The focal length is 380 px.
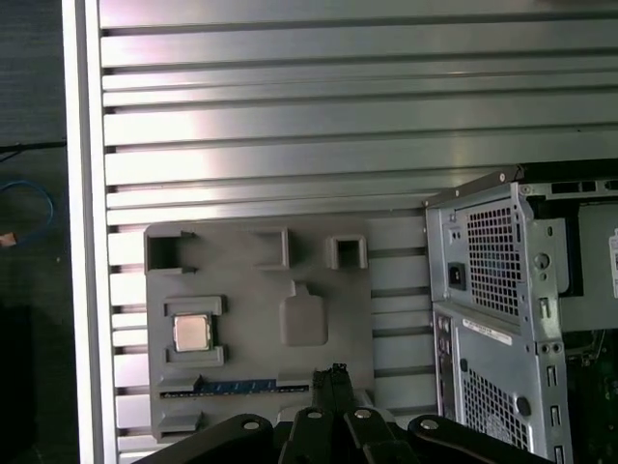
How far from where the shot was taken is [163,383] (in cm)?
35.3

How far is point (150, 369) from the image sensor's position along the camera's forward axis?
368 mm

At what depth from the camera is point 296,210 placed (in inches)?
15.11

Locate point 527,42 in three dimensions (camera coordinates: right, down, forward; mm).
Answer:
(230, -205, 398)

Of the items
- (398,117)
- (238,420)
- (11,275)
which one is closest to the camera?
(238,420)

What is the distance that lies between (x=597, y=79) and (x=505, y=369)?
1.133ft

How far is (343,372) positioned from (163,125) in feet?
1.060

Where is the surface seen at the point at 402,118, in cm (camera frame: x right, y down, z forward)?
(9.5, -12.1, 39.1)

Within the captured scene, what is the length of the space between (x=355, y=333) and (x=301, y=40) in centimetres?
30.3

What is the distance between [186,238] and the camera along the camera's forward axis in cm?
37.3

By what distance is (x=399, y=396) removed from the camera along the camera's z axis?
0.381 meters

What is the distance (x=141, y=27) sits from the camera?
0.387m

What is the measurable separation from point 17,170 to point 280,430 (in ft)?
4.879

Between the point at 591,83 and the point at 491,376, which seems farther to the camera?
the point at 591,83

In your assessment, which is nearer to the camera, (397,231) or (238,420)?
(238,420)

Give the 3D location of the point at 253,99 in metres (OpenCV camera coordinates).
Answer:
(-0.057, -0.140, 0.387)

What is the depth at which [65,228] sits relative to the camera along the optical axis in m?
1.222

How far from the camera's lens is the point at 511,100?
396mm

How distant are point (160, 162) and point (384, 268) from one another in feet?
0.815

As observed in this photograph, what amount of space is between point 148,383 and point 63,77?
1.277 m

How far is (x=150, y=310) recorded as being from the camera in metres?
0.369

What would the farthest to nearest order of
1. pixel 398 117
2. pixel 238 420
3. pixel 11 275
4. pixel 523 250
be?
pixel 11 275, pixel 398 117, pixel 523 250, pixel 238 420

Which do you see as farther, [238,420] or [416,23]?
[416,23]
